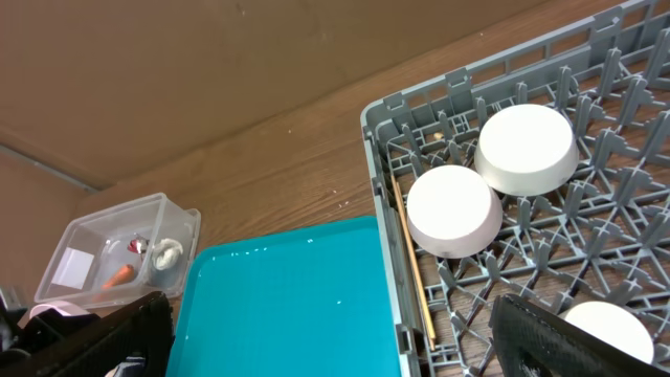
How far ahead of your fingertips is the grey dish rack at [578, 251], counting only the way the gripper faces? ~25.2 cm
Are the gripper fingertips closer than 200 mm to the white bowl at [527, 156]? nope
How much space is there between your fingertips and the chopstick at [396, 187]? ~44.5 cm
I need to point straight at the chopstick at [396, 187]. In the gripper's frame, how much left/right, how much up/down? 9.6 cm right; 14.9 cm down
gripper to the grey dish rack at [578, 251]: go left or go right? right
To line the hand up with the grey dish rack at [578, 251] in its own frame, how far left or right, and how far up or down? 28.1 cm right; 15.7 cm down
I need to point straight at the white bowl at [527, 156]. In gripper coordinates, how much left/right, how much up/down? 22.3 cm right; 5.8 cm down
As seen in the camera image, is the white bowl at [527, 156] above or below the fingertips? above
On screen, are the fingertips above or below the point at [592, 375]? above
